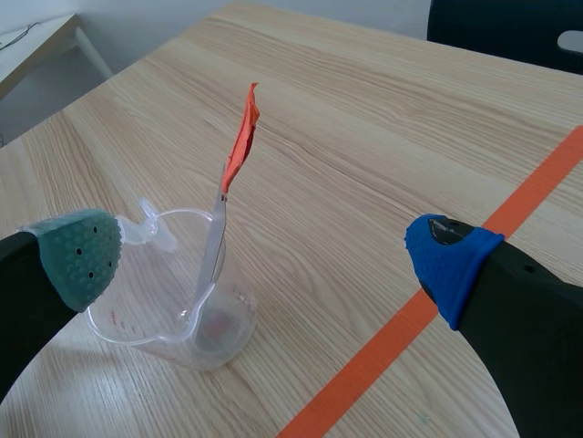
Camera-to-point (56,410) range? 10.9 inches
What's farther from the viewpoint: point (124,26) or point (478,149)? point (124,26)
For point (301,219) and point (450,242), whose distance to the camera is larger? point (301,219)
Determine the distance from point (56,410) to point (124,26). 44.0 inches
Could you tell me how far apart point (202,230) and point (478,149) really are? 9.9 inches
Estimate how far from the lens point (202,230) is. 9.6 inches
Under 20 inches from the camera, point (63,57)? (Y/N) N
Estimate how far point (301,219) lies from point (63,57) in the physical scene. 48.9 inches
